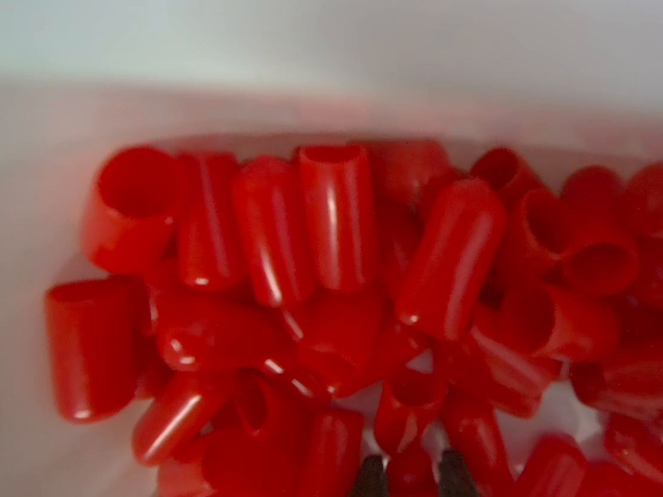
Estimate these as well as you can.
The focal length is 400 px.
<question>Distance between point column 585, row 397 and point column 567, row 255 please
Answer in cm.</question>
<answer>Around 3.7 centimeters</answer>
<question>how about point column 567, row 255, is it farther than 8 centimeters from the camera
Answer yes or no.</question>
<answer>No</answer>
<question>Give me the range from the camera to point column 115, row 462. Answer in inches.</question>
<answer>Around 3.9 inches</answer>
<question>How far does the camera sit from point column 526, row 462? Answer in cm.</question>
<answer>Around 8.9 centimeters</answer>
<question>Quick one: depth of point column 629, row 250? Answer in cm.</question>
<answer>Around 5.4 centimeters</answer>
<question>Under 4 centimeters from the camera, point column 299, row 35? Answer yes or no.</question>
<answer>No</answer>
